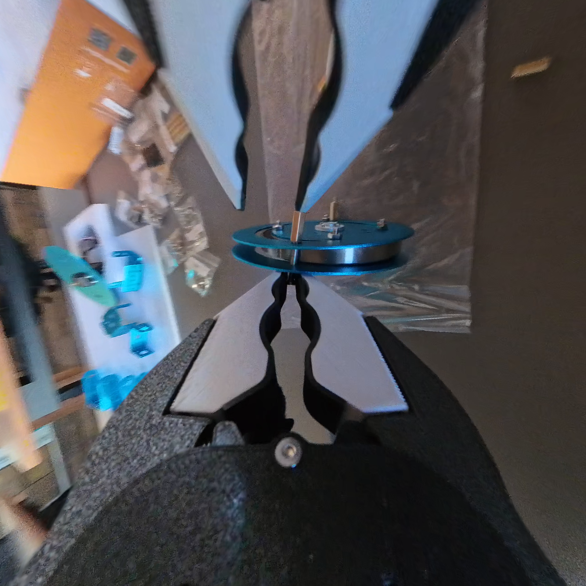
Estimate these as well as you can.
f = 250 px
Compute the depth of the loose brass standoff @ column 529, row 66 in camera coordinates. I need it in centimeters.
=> 15.0 cm.
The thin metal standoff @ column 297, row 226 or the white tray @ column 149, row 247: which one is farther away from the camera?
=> The white tray.
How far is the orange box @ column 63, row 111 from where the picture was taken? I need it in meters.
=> 0.287 m.
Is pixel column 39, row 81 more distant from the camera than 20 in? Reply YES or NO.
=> NO.
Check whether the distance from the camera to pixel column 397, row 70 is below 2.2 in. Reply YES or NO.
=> NO.
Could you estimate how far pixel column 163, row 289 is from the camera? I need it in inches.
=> 13.8 in.
